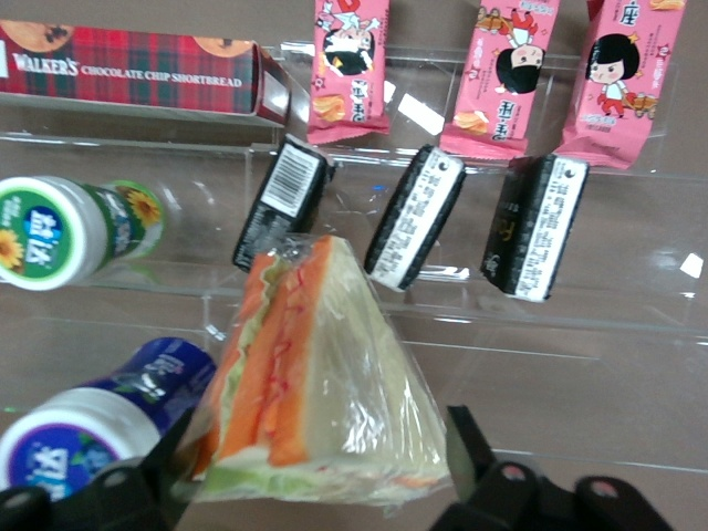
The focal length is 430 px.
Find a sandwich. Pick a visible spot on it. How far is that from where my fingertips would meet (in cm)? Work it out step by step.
Where the fingertips would meet: at (332, 412), depth ≈ 15.5 cm
Sandwich: at (321, 382), depth ≈ 13.9 cm
Ahead = object depth − fingertip depth = 13.9 − 15.5 = -1.6 cm
Right of the fingertips ≈ -0.3 cm
Down from the fingertips ≈ -1.5 cm
Straight-line distance = √(ahead² + right² + down²) = √((-1.6)² + (-0.3)² + (-1.5)²) = 2.2 cm
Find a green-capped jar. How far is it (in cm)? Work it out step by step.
Pixel: (62, 232)
Edge pixels: (82, 184), (82, 280)
Apparent size = 280 − 184 = 96 px
Real size ≈ 4.8 cm
Distance from the camera = focal length × real size / apparent size = 430 × 4.8 / 96 = 21.5 cm
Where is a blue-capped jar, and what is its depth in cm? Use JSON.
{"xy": [89, 427], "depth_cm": 14.6}
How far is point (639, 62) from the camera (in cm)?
26.5
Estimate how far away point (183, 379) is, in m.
0.20
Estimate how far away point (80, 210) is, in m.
0.20
